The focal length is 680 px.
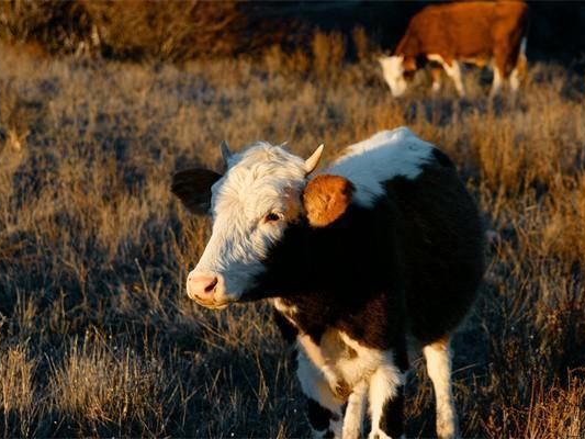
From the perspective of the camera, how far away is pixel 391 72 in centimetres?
1282

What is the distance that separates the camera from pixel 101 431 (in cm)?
333

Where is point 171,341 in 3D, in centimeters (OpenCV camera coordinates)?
(-76, 77, 430)

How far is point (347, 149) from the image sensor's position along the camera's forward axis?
388cm

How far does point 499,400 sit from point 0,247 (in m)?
3.67

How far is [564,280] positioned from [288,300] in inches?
98.1

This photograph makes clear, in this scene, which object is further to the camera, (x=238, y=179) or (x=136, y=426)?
(x=136, y=426)

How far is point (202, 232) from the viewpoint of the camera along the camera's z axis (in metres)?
4.92

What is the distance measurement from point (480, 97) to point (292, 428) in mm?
9777

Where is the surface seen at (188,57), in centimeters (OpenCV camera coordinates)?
(-203, -315, 1331)

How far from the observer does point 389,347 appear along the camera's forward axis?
2.90 m

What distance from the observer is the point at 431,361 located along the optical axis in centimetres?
372

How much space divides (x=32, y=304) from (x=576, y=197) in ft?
14.6

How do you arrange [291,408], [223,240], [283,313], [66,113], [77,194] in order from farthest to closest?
[66,113]
[77,194]
[291,408]
[283,313]
[223,240]

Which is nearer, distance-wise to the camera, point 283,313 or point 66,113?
point 283,313

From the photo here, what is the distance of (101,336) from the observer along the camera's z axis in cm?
396

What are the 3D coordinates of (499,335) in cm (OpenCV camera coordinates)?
(131, 73, 430)

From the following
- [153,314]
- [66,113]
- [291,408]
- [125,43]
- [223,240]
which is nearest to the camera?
[223,240]

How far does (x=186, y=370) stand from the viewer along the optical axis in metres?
3.96

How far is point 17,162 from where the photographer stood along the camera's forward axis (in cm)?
644

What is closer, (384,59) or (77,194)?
(77,194)

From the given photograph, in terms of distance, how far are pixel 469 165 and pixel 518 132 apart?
1239mm

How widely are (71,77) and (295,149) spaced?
4381 mm
